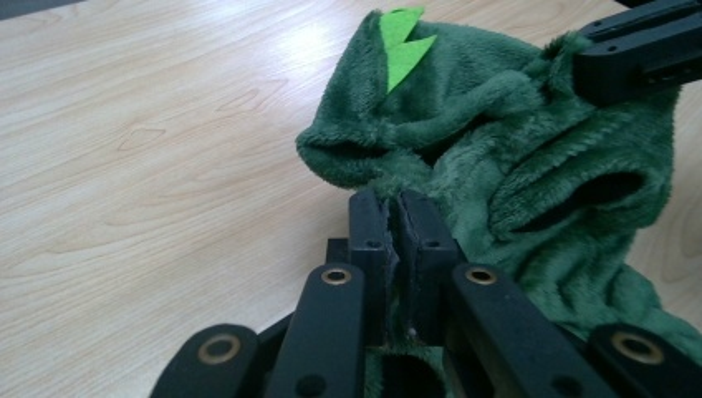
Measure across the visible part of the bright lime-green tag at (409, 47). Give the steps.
True size: about 1.8 cm
Endpoints: (386, 51), (430, 45)
Size in pixels = sqrt((430 - 386)^2 + (51 - 45)^2) = 44 px
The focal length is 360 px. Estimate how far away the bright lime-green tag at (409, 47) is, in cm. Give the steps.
Depth = focal length * true size / size in pixels = 360 * 1.8 / 44 = 14.7 cm
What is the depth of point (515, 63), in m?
0.151
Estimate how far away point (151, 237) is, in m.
0.203
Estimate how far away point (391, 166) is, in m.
0.132
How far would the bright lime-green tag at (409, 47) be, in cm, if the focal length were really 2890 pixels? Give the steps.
Depth = focal length * true size / size in pixels = 2890 * 1.8 / 44 = 118.2 cm
